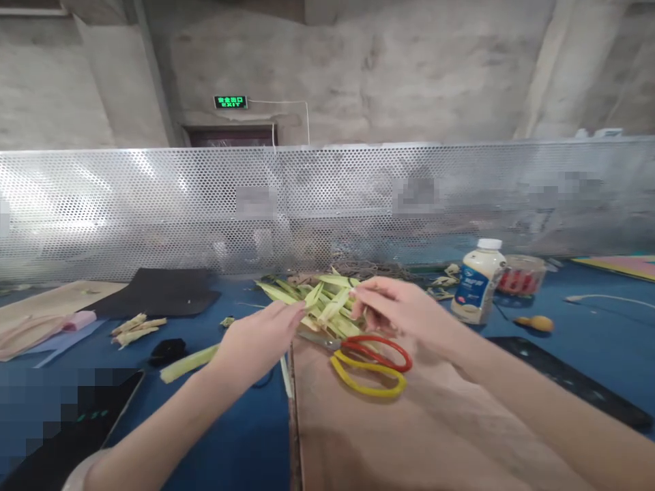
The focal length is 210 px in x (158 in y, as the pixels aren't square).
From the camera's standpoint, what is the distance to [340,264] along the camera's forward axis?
0.66m

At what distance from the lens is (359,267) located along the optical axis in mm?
645

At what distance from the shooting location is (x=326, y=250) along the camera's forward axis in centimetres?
73.1

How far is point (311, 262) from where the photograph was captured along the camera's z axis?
72.2cm

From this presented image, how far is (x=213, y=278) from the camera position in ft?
1.99

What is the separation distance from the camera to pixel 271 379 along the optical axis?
0.30 meters

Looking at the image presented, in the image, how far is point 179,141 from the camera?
1.97m

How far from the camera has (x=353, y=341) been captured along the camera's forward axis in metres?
0.38

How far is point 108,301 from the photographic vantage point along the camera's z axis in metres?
0.46
